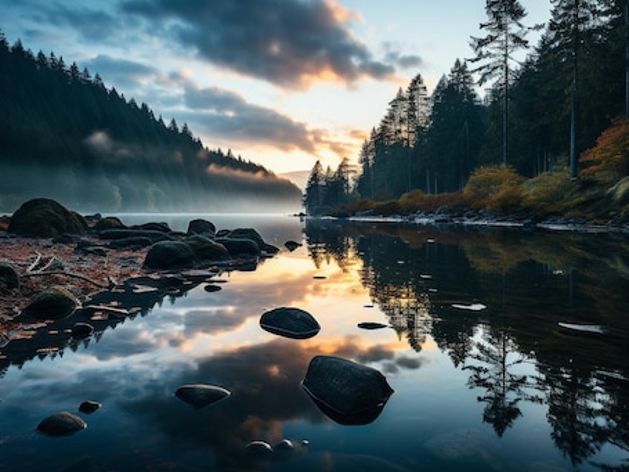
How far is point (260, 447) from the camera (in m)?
3.051
